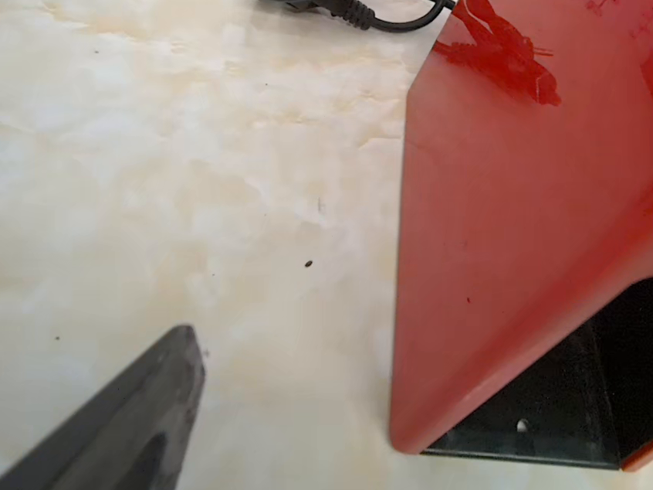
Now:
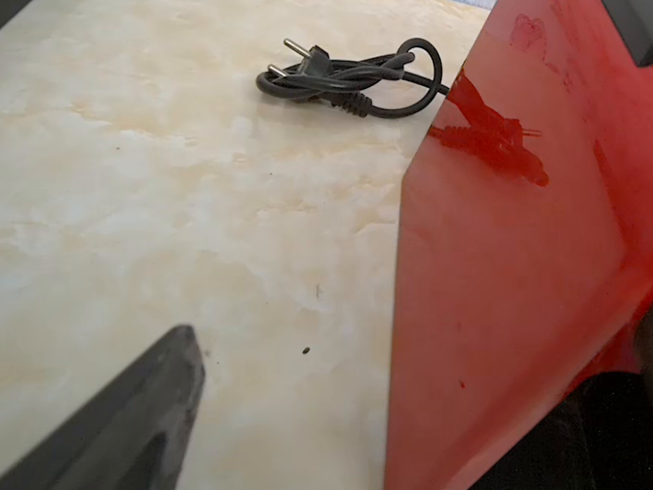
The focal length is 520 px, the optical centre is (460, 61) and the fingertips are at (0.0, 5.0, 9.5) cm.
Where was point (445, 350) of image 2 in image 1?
[452, 268]
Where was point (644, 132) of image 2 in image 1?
out of view
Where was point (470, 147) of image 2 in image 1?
[479, 61]
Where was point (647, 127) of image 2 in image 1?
out of view
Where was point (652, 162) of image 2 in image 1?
out of view
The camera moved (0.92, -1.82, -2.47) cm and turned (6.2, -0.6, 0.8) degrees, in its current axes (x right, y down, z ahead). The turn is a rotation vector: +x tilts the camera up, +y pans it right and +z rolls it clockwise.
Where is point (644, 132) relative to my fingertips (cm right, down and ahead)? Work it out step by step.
In image 1: out of view, so can't triangulate
Depth ≈ 13.4 cm
Right of the camera = (x − centre x) × depth / focal length = (644 − 460) × 13.4 / 520 = 4.7 cm
Down from the camera = (y − centre y) × depth / focal length = (132 − 61) × 13.4 / 520 = 1.8 cm
From the fingertips = (right, down, depth) − fingertips = (4.7, 1.8, 13.4) − (0.0, 5.0, 9.5) = (4.7, -3.2, 3.9) cm
Between the fingers? no
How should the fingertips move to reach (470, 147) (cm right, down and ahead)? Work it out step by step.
In image 1: (479, 61)
Lens distortion: small, but non-square pixels can throw off triangulation
Depth ≈ 23.9 cm
Right of the camera ≈ 0.5 cm
Down from the camera ≈ 3.7 cm
From the fingertips = (right, down, depth) − fingertips = (0.5, 3.7, 23.9) − (0.0, 5.0, 9.5) = (0.5, -1.3, 14.4) cm
Between the fingers? no
